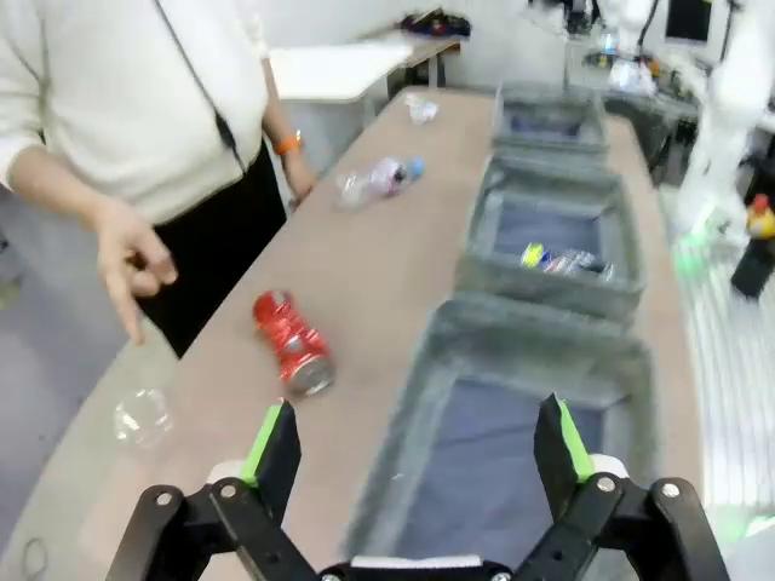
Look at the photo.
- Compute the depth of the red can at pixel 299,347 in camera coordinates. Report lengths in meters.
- 0.436 m
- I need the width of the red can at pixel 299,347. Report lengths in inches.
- 2.0 in
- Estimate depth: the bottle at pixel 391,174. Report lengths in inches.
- 27.0 in
